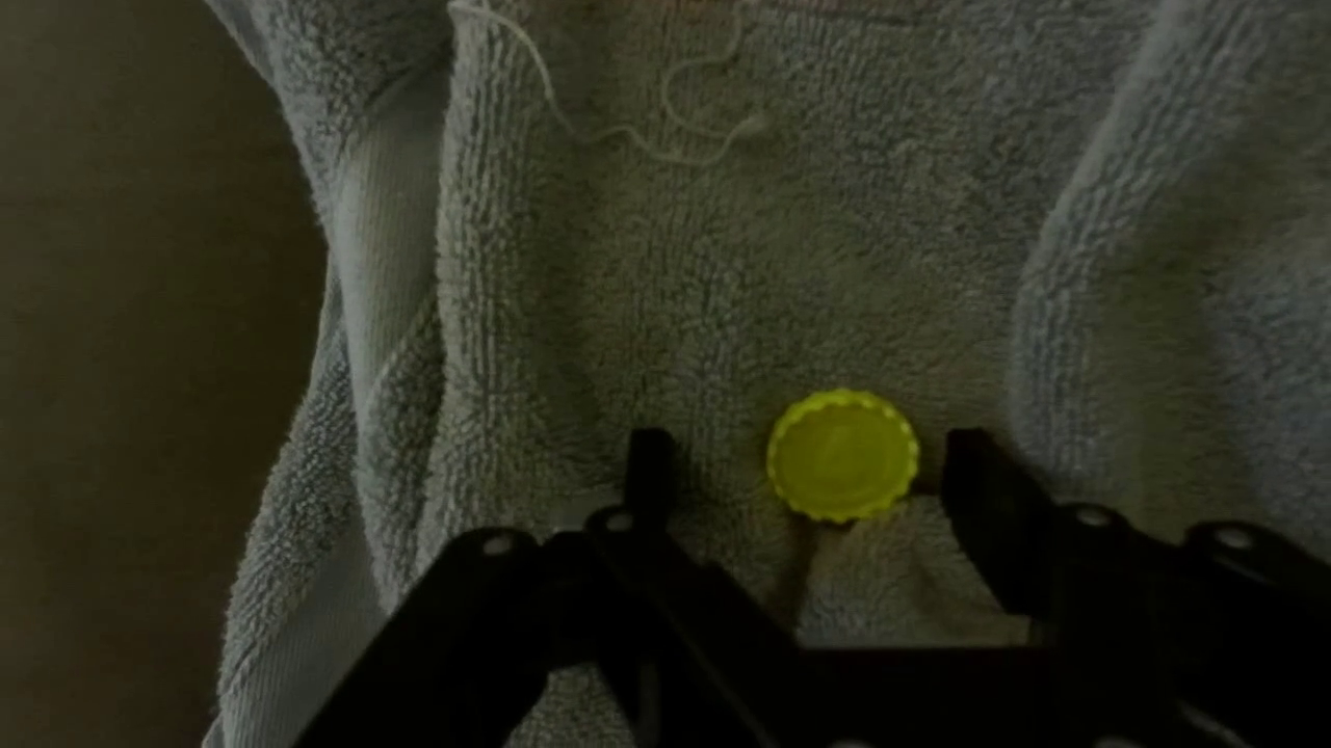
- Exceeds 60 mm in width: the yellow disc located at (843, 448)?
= no
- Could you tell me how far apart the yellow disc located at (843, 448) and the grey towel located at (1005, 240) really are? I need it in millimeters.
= 50
